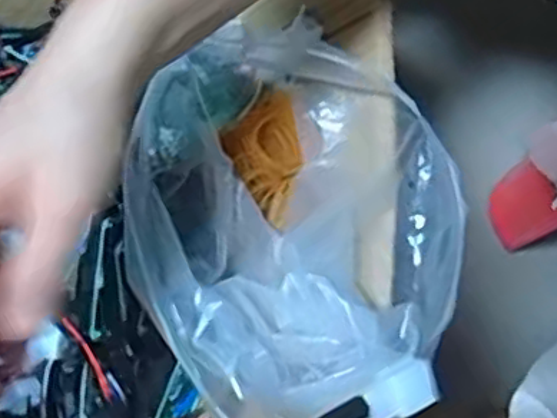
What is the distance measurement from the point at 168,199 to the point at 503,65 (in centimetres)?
51.0

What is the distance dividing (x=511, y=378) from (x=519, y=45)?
1.126ft

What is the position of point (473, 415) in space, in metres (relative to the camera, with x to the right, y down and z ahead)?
(0.170, 0.180, 0.723)

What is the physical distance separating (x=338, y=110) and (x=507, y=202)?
38.0cm

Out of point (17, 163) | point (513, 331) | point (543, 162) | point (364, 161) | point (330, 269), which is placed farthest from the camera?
point (513, 331)

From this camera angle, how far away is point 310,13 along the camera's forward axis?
51.8cm

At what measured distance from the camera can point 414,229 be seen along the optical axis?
0.45 metres

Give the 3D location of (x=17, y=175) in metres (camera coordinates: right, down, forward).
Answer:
(-0.096, -0.012, 0.298)

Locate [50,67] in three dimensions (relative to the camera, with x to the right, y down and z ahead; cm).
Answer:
(-9.0, -5.5, 31.7)

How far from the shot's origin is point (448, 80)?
84.4cm

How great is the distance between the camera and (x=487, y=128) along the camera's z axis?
839 mm

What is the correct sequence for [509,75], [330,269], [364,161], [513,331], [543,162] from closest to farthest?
[330,269]
[364,161]
[543,162]
[513,331]
[509,75]

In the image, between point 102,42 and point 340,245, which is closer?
point 102,42

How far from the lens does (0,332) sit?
31.8 cm

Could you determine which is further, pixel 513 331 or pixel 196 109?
pixel 513 331

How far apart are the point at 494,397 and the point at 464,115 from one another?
0.29 meters

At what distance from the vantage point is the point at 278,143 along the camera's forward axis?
1.629 feet

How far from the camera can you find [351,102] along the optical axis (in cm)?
48.2

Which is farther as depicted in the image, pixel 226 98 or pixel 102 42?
pixel 226 98

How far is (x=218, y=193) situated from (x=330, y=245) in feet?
0.24

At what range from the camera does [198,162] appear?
466 millimetres

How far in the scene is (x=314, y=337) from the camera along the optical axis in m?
0.40

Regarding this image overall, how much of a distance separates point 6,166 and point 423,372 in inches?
7.01
